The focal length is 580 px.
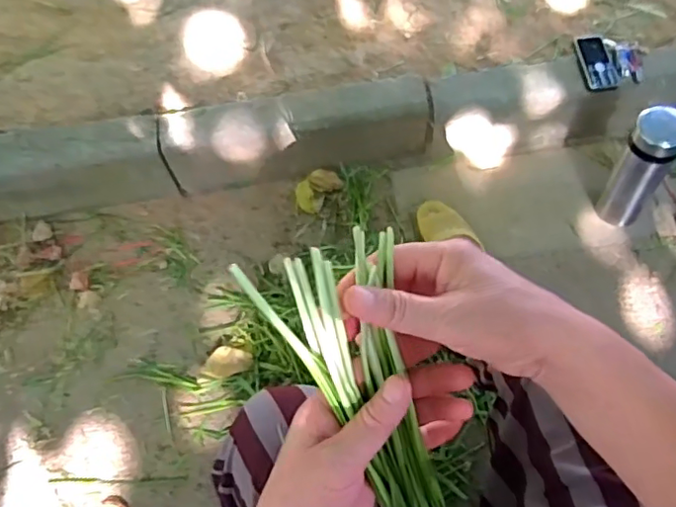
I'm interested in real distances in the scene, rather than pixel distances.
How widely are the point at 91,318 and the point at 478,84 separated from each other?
834mm

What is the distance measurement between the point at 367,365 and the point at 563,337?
0.385 feet

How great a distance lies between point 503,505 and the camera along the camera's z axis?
0.544 meters

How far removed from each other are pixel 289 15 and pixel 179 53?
253mm

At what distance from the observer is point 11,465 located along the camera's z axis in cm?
94.7

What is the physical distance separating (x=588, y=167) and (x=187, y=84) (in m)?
0.836

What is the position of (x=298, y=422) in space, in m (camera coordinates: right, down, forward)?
(-0.023, 0.102, 0.345)

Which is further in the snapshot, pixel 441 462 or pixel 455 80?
pixel 455 80

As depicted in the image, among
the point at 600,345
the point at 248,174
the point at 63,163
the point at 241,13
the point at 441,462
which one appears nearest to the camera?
the point at 600,345

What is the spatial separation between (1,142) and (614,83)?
113.8 cm

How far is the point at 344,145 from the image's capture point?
3.693 ft

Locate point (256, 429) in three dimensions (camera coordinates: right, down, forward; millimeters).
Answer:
(-69, 150, 489)

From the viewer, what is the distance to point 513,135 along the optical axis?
1.152m

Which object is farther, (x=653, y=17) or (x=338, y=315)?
(x=653, y=17)

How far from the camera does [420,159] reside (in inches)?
46.52

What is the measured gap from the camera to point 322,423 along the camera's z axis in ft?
1.125

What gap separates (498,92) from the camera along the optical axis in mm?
1073

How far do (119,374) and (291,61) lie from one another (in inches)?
27.55

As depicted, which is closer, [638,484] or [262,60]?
[638,484]

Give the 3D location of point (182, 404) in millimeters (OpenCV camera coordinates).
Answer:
(-259, 254, 972)

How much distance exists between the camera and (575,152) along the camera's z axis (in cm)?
118.9

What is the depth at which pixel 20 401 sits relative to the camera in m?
0.994

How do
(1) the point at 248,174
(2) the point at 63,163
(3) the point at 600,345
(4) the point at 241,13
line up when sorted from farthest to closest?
1. (4) the point at 241,13
2. (1) the point at 248,174
3. (2) the point at 63,163
4. (3) the point at 600,345
